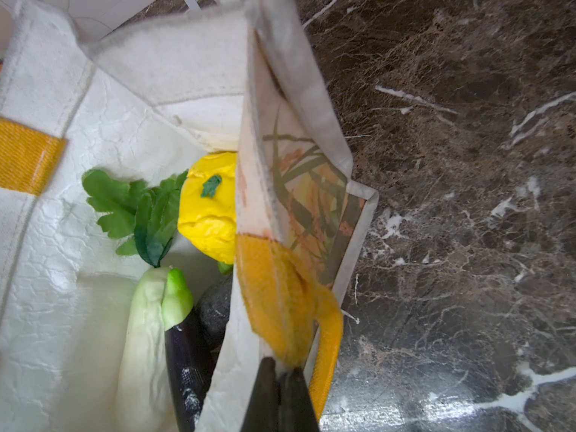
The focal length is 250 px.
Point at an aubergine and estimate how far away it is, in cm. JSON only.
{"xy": [191, 364], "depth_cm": 18.7}
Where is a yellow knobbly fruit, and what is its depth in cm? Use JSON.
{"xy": [206, 221], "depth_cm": 14.0}
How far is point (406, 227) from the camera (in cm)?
24.8
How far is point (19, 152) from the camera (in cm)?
14.0
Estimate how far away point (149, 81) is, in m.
0.125
